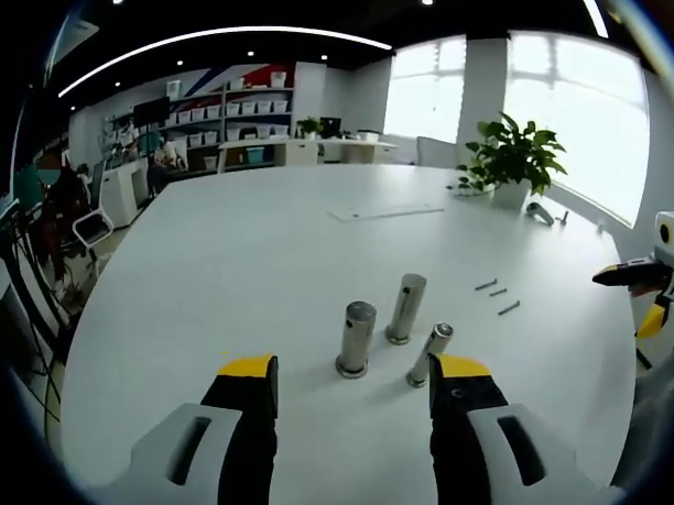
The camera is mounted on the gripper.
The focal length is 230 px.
Give an estimate of the distance between the surface at (167, 311) and the potted plant at (510, 162). Answer in centimeters. No need to be exact. Just the number.
Answer: 96
How much distance separates the camera from the potted plant at (510, 162), in centimeters? No need to be exact. Just the number.
Answer: 60
From where this photo was taken, how far away is the surface at (447, 86), in centimeters? No need to be exact. Just the number.
Answer: 240
Please tell me the depth of the surface at (167, 311) as seen from the camera. Answer in centimeters. No need to be exact. Just the number.
Answer: 20
Of the two, the surface at (509, 138) and the surface at (367, 272), which is closest to the camera?
Answer: surface at (367, 272)
How far into the scene is the surface at (292, 366), counting from the camera, in centimeters? No need to be exact. Just the number.
Answer: 17
